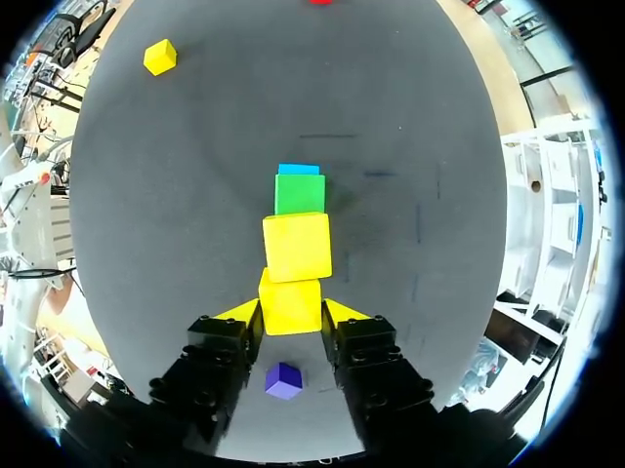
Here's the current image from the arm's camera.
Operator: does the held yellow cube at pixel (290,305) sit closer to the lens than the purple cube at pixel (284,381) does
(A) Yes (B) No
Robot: (A)
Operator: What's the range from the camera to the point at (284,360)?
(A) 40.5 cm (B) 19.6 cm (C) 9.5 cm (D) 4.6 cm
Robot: (B)
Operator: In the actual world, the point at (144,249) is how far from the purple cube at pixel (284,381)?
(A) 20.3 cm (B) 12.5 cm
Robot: (A)
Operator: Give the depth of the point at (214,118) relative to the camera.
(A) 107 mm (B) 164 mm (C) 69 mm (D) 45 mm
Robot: (B)
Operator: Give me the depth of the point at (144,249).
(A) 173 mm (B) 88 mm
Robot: (A)
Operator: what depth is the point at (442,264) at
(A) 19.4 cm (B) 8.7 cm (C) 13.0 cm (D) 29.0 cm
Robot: (A)
